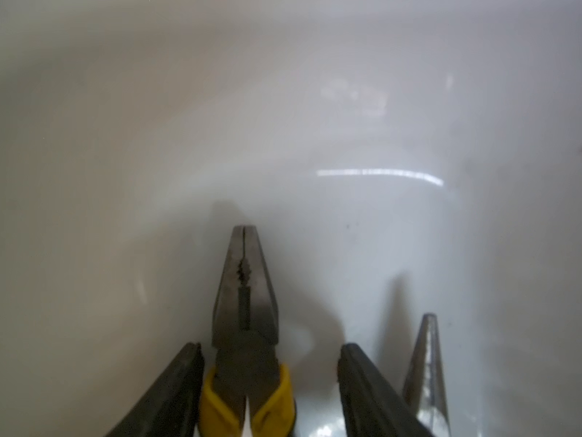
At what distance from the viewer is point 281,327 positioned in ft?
0.341

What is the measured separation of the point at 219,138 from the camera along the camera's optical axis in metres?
0.096

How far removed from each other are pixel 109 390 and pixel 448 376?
0.472ft

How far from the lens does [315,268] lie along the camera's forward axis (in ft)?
0.339

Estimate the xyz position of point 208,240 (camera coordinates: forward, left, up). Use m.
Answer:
(0.101, 0.035, -0.008)

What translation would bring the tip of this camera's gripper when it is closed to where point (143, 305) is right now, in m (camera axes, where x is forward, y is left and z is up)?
(0.004, 0.056, 0.015)

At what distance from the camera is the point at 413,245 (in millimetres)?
103

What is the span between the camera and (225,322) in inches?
3.21

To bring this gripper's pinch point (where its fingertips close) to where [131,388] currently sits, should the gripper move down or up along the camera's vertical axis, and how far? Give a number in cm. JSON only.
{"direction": "down", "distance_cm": 1.8}

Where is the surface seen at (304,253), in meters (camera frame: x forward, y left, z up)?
(0.103, -0.005, -0.014)

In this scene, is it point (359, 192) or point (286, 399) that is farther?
point (359, 192)

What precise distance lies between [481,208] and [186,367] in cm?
12.1

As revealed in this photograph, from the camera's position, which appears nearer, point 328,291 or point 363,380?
point 363,380

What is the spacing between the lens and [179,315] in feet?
0.332

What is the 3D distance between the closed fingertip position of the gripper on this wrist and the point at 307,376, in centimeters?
2.2

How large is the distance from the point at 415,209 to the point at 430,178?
1.3 cm

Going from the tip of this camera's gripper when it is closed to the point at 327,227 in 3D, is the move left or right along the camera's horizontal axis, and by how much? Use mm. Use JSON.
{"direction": "right", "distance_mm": 22}

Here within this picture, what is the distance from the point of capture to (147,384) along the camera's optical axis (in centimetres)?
10.0

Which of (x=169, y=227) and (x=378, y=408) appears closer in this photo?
(x=378, y=408)

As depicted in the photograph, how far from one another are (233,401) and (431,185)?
10.0 centimetres

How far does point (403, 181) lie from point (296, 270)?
54mm

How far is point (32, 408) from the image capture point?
9.6 centimetres

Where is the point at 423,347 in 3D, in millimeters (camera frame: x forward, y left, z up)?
(97, -50, -46)

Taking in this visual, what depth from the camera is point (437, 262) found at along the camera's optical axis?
10.4 cm

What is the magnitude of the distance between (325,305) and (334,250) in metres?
0.022
